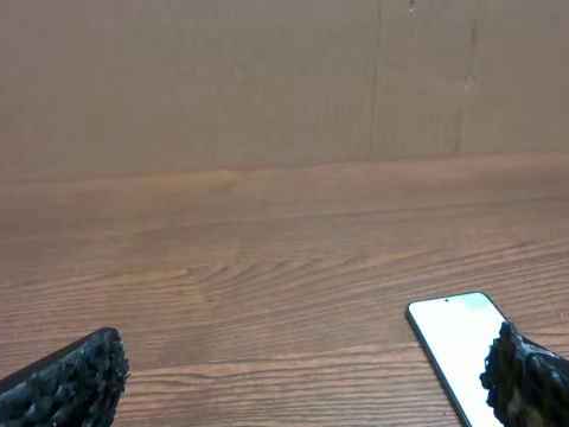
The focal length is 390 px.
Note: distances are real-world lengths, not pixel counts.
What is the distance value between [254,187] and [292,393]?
1.103ft

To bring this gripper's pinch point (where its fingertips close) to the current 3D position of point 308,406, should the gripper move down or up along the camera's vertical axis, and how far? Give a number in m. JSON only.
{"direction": "down", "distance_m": 0.098}

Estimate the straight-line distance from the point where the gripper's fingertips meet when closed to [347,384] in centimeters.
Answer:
20.2

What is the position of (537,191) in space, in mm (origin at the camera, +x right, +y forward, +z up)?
(344, 496, 30)

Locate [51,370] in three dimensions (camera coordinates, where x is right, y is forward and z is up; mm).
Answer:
(-43, 74, -29)

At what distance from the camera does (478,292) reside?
32.8 cm

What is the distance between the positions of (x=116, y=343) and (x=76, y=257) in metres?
0.389

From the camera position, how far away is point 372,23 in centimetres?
52.6

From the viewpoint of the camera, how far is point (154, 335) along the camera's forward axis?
33.0cm

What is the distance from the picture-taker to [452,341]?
29.0 cm

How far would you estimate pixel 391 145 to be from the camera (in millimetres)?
608

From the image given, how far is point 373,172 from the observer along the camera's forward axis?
0.580 metres

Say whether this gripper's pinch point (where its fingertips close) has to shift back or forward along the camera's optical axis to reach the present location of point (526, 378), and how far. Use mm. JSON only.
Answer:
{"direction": "back", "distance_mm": 17}

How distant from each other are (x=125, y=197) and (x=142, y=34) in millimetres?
221

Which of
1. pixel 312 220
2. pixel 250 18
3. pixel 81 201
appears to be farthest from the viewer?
pixel 81 201

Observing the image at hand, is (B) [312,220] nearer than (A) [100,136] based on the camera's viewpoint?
Yes

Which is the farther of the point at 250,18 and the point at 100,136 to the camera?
the point at 100,136

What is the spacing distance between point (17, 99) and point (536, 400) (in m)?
0.673

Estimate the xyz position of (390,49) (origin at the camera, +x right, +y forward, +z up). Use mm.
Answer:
(153, 542, 236)

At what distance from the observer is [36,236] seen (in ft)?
1.577

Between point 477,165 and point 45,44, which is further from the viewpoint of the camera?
point 477,165

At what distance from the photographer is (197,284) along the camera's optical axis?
0.383 m

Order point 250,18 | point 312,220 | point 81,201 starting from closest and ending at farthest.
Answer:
point 312,220 → point 250,18 → point 81,201

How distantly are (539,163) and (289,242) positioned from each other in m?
0.434

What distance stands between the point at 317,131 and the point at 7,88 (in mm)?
434

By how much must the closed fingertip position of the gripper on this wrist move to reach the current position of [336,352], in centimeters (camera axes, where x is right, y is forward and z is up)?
(3.4, 20.3, -7.5)

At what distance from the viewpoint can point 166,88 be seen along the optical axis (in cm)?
55.9
